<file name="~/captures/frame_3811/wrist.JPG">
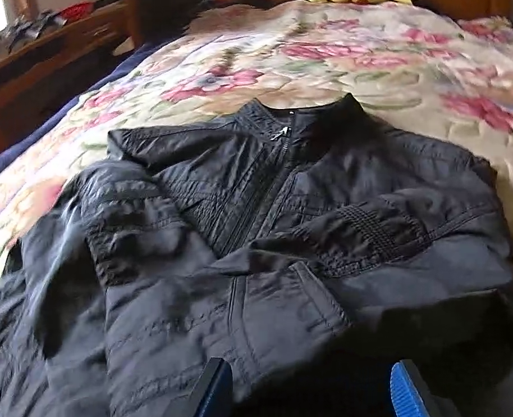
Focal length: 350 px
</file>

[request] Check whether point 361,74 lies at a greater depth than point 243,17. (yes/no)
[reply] No.
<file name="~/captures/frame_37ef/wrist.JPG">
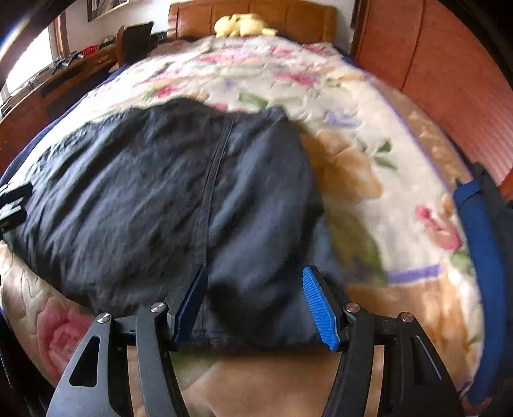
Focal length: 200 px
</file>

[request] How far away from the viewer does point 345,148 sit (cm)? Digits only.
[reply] 31
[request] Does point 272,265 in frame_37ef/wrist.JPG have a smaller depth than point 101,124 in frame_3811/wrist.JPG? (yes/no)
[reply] Yes.
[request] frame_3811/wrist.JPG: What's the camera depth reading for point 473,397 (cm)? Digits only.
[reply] 14
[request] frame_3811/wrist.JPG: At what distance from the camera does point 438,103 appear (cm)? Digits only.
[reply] 50
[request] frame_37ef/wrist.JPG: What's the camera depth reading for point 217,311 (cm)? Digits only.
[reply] 12
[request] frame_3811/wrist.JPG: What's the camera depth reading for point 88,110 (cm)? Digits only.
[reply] 76
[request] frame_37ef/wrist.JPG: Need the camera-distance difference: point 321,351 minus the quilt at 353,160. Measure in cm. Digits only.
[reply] -17
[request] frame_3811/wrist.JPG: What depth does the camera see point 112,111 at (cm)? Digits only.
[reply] 71
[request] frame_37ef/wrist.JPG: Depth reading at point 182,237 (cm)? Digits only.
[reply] 15
